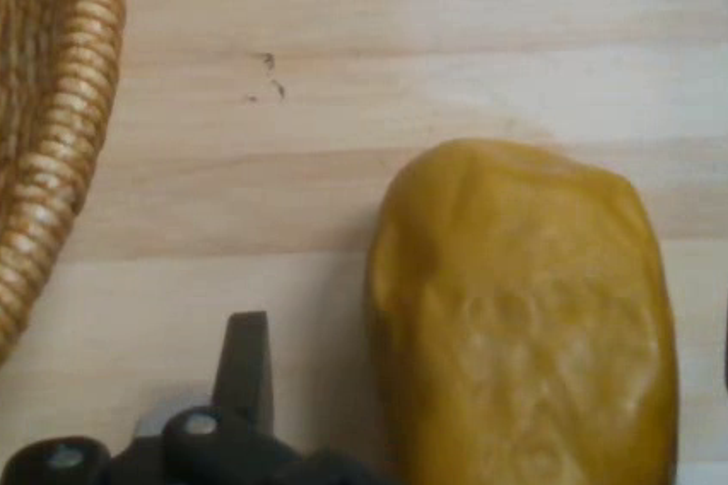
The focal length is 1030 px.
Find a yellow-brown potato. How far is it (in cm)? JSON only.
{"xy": [520, 309], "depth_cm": 17.5}
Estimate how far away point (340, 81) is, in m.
0.242
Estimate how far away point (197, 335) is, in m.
0.222
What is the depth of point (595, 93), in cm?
24.1
